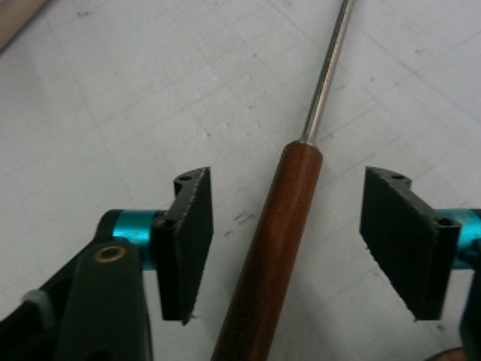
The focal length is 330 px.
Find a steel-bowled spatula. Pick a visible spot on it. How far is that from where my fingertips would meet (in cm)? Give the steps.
Where the fingertips would meet: at (280, 204), depth ~ 11.2 cm
Steel-bowled spatula: at (277, 248), depth ~ 11.3 cm
Forward = object depth - fingertip depth = 11.3 - 11.2 = 0.1 cm
Right of the fingertips ~ -0.1 cm
Down from the fingertips ~ 1.5 cm
Straight-line distance = sqrt(forward**2 + right**2 + down**2) = sqrt(0.1**2 + (-0.1)**2 + 1.5**2) = 1.5 cm
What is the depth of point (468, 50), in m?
0.162
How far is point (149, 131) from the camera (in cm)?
16.7
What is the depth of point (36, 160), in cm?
17.0
